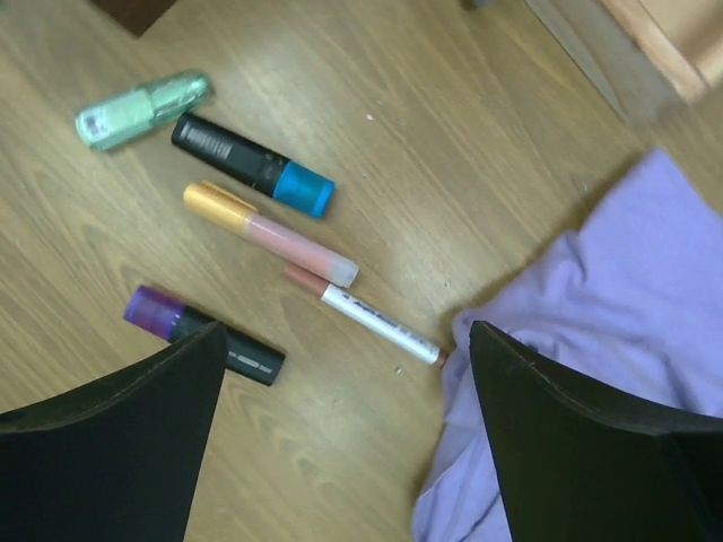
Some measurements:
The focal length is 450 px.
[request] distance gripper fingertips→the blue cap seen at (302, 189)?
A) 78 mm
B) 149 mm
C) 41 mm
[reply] B
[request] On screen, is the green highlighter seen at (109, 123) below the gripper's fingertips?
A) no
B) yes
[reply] A
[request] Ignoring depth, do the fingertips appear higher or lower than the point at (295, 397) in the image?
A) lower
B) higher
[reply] B
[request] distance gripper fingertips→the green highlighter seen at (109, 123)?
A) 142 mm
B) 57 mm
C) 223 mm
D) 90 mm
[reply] C
